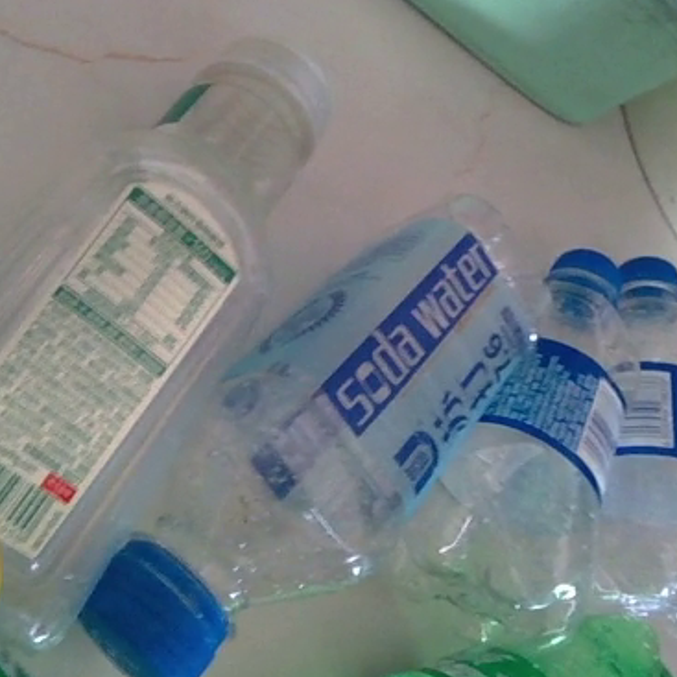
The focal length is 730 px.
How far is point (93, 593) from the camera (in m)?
0.149
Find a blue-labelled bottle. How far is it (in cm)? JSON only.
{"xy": [668, 500], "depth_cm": 25.0}
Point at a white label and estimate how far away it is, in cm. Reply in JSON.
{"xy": [24, 443], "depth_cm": 12.6}
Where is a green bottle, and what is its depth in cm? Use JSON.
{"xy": [607, 666], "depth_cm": 21.5}
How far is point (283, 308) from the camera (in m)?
0.239
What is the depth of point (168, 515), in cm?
16.2
